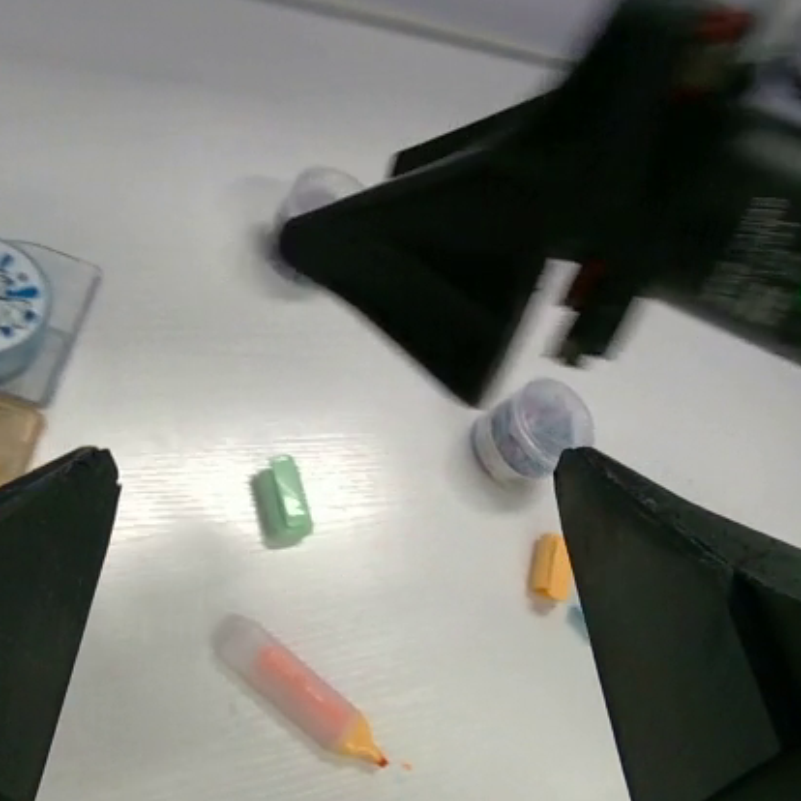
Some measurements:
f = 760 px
what is distance of the orange marker at 273,672 to the camera
The depth at the orange marker at 273,672 is 37.4 centimetres.
What does the orange marker at 273,672 measure across?
Width-wise, the orange marker at 273,672 comes in at 2.4 centimetres.
How big is the orange marker at 273,672 along its longest side?
A ruler laid along the orange marker at 273,672 would read about 10.9 centimetres.
